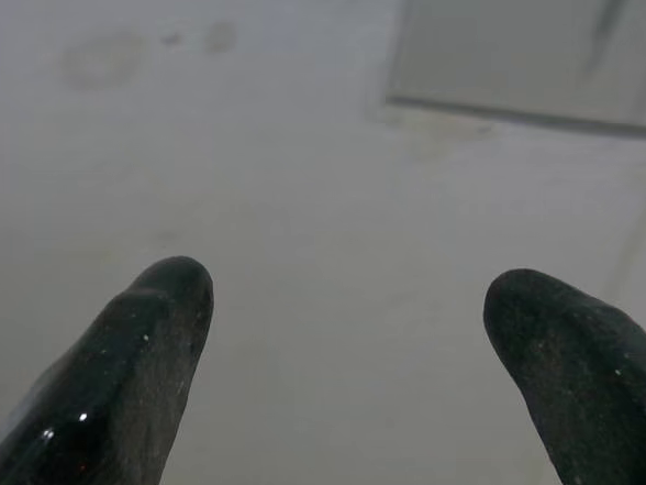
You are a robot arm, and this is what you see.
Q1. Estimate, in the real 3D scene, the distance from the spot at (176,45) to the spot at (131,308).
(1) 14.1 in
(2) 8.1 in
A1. (1) 14.1 in

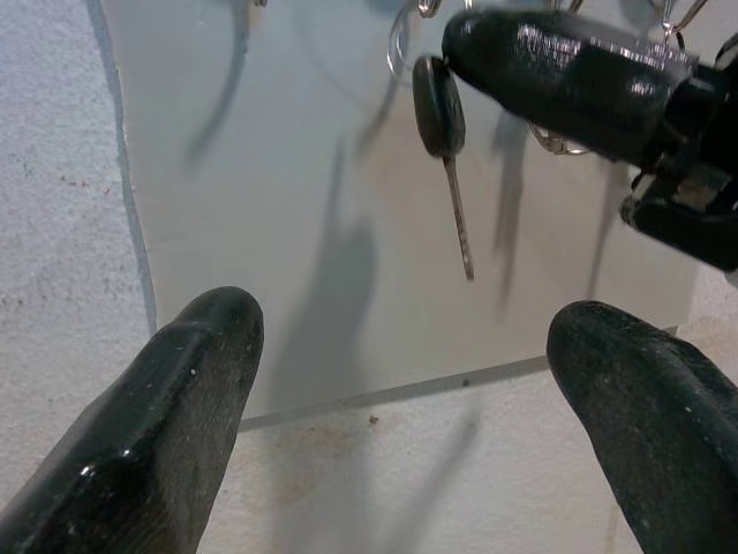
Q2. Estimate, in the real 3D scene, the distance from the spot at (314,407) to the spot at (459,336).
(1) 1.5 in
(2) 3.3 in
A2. (2) 3.3 in

